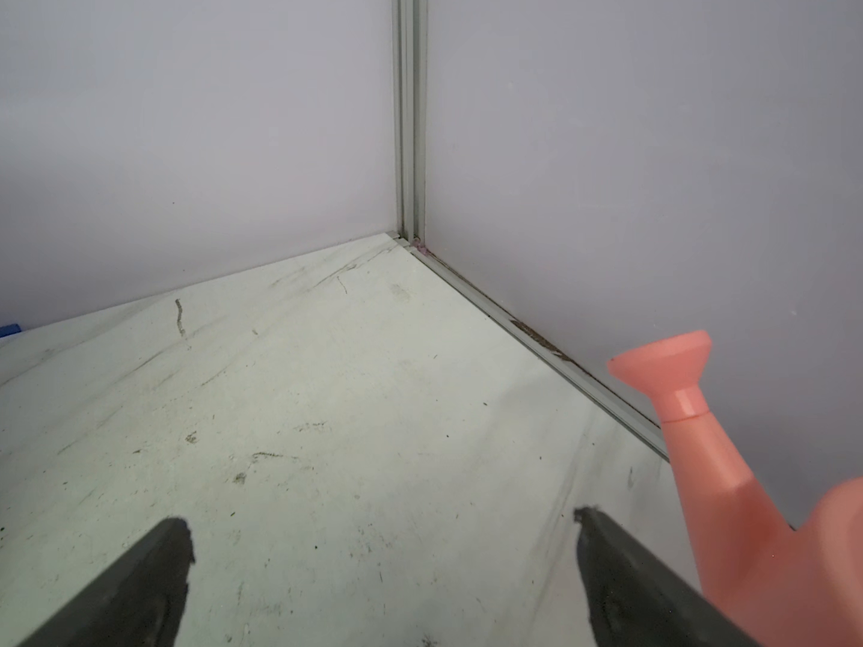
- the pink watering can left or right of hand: right
